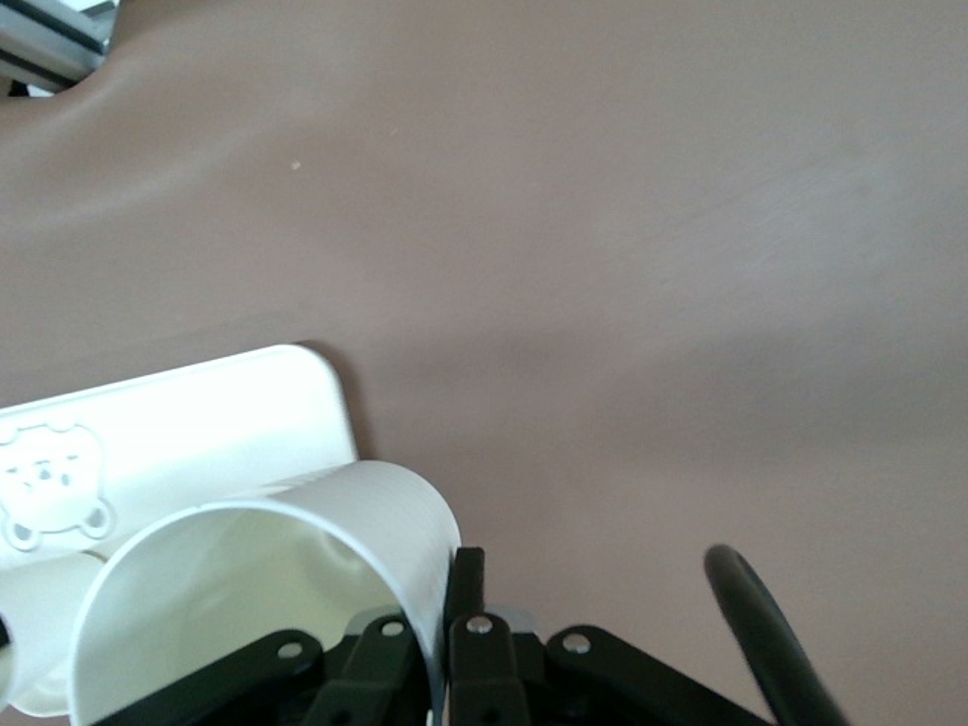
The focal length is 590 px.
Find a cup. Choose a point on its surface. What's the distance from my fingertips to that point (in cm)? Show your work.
Where the fingertips would meet: at (449, 578), depth ≈ 16.4 cm
Cup: at (360, 537), depth ≈ 11.5 cm
Ahead = object depth - fingertip depth = 11.5 - 16.4 = -4.9 cm
Right of the fingertips ≈ -1.4 cm
Down from the fingertips ≈ -2.6 cm
Straight-line distance = √(ahead² + right² + down²) = √((-4.9)² + (-1.4)² + (-2.6)²) = 5.7 cm
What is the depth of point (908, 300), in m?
0.306
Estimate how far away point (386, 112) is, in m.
0.345
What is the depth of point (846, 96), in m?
0.302
